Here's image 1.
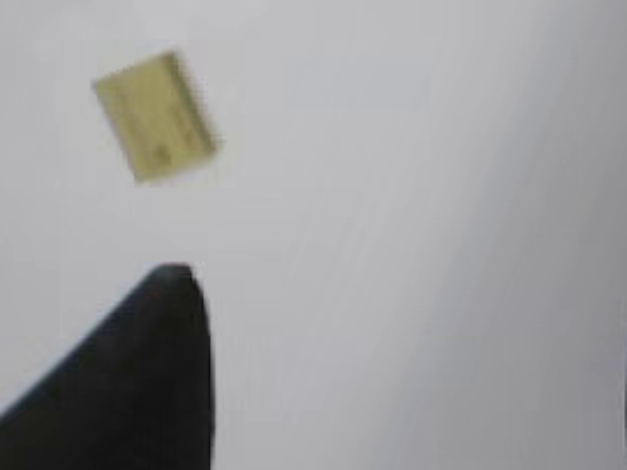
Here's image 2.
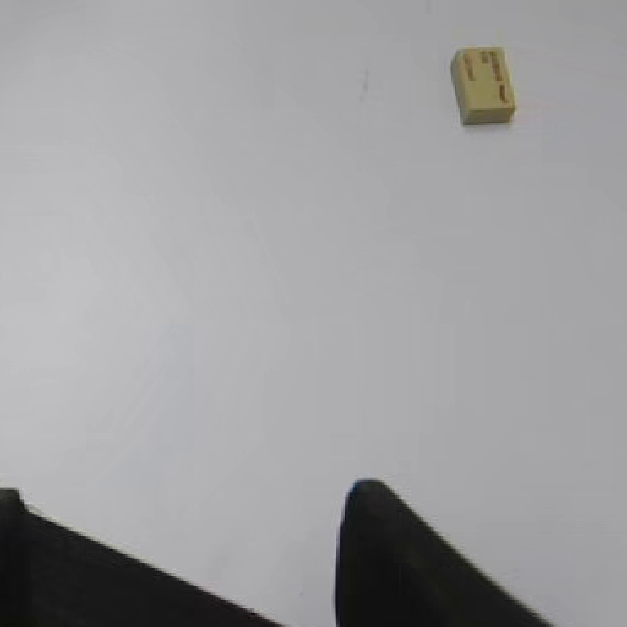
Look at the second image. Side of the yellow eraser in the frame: right.
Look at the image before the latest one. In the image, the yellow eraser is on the left.
